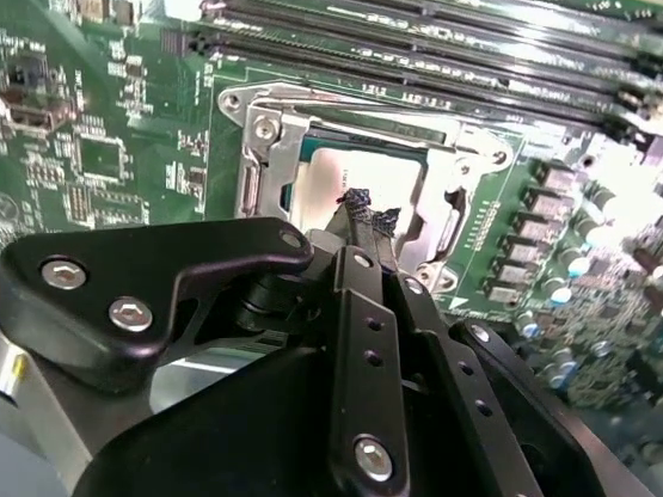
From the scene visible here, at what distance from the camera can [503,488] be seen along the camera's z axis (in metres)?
0.066

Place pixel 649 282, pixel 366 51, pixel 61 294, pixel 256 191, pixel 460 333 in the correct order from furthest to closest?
1. pixel 649 282
2. pixel 256 191
3. pixel 366 51
4. pixel 460 333
5. pixel 61 294

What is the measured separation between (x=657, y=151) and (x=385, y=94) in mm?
86

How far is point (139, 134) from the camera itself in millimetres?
165

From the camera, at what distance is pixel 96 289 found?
71mm

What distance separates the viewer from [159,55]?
15.1 cm

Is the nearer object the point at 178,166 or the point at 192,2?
the point at 192,2

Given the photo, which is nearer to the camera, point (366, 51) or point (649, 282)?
point (366, 51)

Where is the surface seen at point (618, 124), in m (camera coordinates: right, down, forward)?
(0.093, -0.040, 0.155)

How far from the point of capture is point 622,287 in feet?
0.653

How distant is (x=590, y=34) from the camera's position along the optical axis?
5.68 inches

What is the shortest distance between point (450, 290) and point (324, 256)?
0.092m

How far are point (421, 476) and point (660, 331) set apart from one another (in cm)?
19.3

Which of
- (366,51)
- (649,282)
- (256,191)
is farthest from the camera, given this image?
(649,282)

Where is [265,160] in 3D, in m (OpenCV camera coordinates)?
(-0.023, -0.031, 0.166)

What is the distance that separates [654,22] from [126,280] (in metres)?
0.156

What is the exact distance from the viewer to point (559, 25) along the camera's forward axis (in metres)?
0.143

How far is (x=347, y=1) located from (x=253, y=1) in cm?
2.7

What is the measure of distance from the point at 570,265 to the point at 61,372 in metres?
0.175

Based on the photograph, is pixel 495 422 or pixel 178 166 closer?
pixel 495 422

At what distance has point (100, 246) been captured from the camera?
0.080 metres

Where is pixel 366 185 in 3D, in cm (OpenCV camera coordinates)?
(1.2, -2.2, 16.6)

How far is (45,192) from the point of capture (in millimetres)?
177
